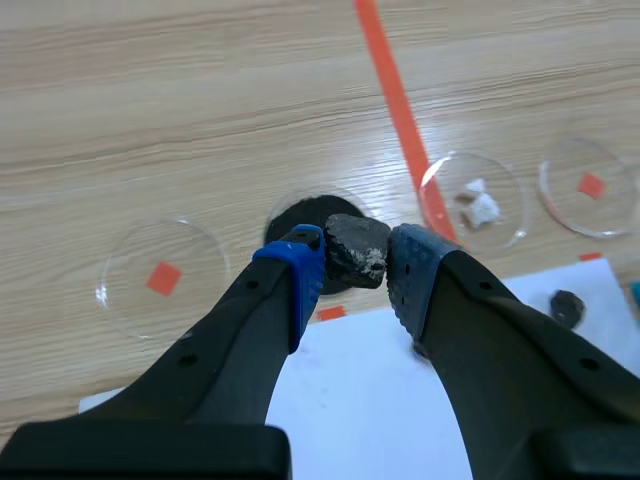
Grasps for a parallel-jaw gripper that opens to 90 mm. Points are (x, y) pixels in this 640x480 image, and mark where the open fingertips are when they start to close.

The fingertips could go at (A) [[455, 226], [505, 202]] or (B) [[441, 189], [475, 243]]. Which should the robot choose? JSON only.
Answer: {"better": "A", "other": "slips"}

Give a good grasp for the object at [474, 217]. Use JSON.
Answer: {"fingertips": [[451, 215], [499, 195]]}

